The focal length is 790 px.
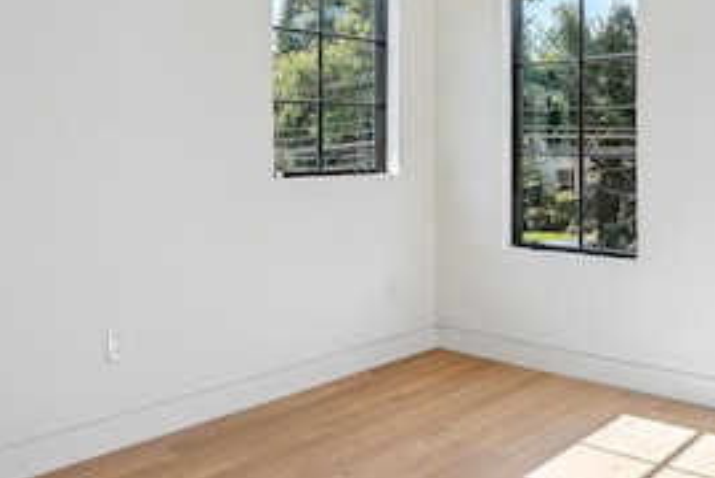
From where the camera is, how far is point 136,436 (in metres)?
3.84

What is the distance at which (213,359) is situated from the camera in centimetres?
408

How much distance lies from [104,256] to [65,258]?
0.17 m

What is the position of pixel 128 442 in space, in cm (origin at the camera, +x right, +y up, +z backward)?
(-95, -86, -381)

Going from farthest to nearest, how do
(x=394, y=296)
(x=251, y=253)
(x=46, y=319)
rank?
(x=394, y=296) → (x=251, y=253) → (x=46, y=319)

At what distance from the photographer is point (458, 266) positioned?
5.01 meters

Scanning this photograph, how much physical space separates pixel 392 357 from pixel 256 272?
45.6 inches

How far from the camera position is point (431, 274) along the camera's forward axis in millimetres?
5145

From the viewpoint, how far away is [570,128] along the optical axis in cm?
440

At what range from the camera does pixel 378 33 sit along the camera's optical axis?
4.74 meters

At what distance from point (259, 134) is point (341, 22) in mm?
890

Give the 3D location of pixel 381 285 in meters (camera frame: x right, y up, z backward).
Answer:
(0.17, -0.26, -4.83)

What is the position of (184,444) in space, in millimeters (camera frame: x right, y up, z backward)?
(-717, -883, -3801)

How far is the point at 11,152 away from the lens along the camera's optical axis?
3.35 metres

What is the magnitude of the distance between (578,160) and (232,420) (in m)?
2.26

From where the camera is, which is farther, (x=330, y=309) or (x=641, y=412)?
(x=330, y=309)

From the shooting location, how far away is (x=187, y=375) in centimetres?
399

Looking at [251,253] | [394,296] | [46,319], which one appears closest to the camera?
[46,319]

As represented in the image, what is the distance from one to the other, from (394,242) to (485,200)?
0.61 m

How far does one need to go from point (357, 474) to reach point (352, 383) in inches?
47.4

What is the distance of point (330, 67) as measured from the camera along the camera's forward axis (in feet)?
14.7

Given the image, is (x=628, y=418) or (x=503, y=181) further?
(x=503, y=181)

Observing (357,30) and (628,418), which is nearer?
(628,418)
